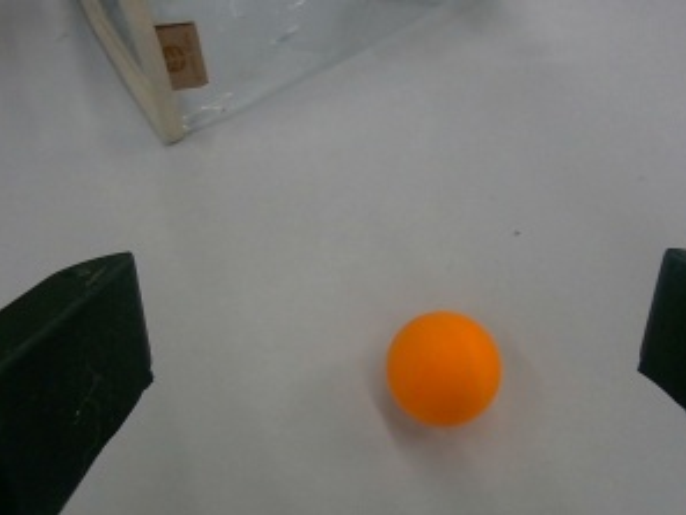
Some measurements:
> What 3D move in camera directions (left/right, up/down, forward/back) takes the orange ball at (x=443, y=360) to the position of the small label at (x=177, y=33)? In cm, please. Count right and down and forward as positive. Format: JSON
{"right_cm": -10.7, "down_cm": -13.4, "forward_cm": 5.8}
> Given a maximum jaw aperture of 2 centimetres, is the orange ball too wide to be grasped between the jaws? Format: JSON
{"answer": true}
